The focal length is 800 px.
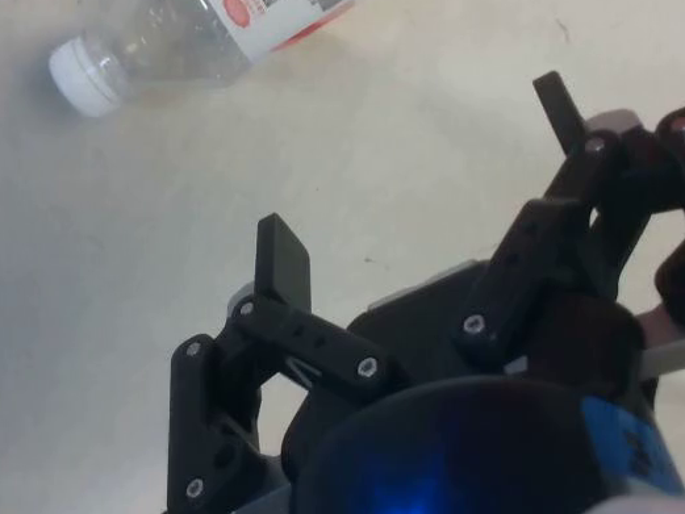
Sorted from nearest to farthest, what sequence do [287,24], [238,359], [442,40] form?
1. [238,359]
2. [287,24]
3. [442,40]

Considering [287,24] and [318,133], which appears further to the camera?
[318,133]

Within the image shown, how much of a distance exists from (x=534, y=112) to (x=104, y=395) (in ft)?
0.979

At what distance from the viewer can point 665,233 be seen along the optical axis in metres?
0.508

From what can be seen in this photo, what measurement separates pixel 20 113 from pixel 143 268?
106 millimetres

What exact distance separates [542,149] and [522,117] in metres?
0.025

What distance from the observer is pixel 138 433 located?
0.507 metres

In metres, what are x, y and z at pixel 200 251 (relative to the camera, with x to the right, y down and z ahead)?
(-0.078, -0.003, 0.436)

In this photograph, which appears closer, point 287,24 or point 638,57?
point 287,24

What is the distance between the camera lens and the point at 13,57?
0.353 metres

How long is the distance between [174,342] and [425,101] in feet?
0.657

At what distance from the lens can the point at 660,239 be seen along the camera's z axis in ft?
1.672

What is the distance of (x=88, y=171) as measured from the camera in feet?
1.289

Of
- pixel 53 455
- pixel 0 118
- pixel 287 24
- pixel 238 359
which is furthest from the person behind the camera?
pixel 53 455

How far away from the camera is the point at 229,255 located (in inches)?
17.41

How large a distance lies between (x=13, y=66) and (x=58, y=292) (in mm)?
129

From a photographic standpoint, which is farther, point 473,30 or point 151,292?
point 151,292

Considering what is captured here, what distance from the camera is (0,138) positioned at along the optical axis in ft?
1.224

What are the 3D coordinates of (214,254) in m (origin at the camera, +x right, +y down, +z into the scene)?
(-0.071, -0.001, 0.439)

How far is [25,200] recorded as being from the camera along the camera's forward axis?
1.295 feet

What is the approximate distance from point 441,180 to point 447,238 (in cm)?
4.1

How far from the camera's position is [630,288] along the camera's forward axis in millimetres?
530

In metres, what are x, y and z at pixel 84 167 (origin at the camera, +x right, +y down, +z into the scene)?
(-0.127, -0.044, 0.391)
